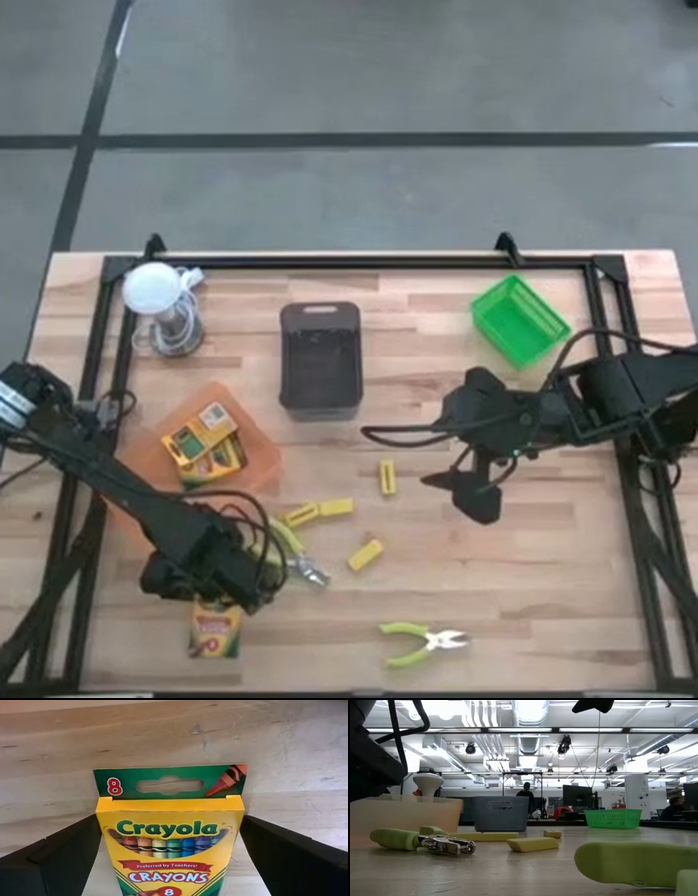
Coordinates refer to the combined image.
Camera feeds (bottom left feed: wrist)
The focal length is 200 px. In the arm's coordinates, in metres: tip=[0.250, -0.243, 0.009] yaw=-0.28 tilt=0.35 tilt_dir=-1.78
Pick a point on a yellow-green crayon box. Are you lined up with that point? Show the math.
Yellow-green crayon box: pixel (170, 841)
Where the gripper would land: (172, 822)
Offset right in the image ≈ -0.002 m
Offset up in the image ≈ -0.001 m
Image right, in the arm's axes = (cos(yaw), sin(yaw)) = (cos(-0.28), sin(-0.28)) = (0.961, -0.276)
Image up, in the arm's axes = (-sin(yaw), cos(yaw)) = (0.276, 0.961)
Move = offset right * image right + offset up * image up = -0.002 * (0.961, -0.276) + (-0.001) * (0.276, 0.961) = (-0.002, 0.000) m
Goal = tip + move = (0.250, -0.243) + (-0.002, 0.000) = (0.248, -0.243) m
Length of the move = sqrt((-0.002)^2 + 0.000^2) = 0.002 m
Lined up (within 0.02 m)? 0.002 < 0.02, so yes
